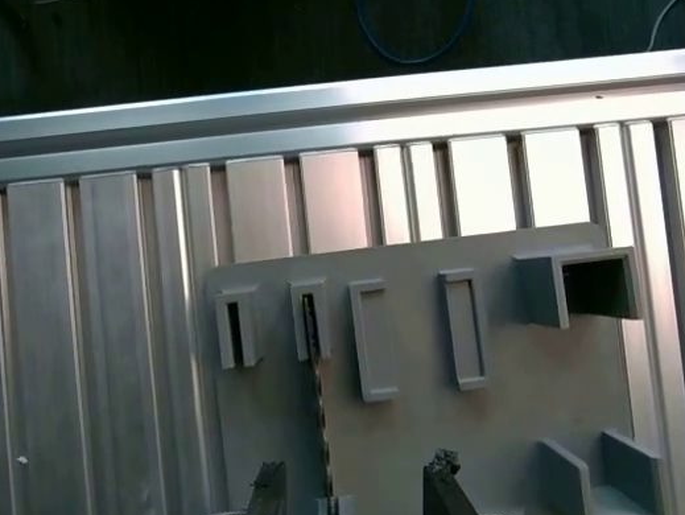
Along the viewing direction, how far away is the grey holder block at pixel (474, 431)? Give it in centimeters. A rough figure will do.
27 cm

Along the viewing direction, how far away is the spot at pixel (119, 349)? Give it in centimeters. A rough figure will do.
27 cm

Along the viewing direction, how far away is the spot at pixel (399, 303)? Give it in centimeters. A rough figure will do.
27 cm

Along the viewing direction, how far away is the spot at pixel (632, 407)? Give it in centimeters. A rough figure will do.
28 cm

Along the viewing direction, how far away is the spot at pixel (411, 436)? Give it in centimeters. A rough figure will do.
27 cm

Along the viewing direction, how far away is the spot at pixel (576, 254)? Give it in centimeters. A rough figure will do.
24 cm

